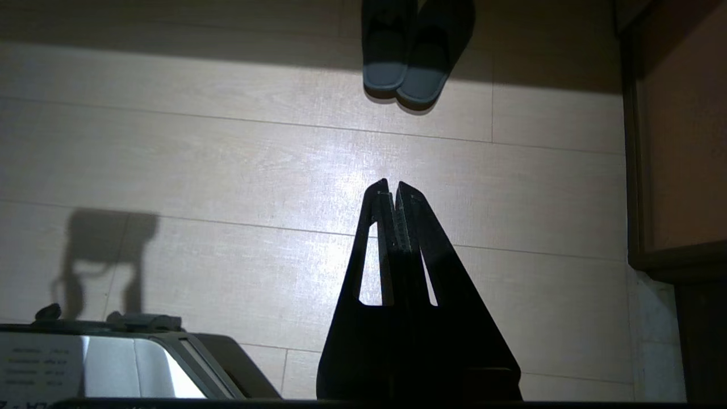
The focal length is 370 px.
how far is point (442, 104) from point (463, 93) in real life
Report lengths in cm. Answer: 4.8 cm
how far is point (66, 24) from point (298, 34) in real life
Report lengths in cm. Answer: 46.5 cm
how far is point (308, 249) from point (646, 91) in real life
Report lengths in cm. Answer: 65.8 cm
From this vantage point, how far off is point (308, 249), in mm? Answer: 630 mm
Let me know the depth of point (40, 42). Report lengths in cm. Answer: 71.8 cm
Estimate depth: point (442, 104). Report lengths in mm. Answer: 691 mm
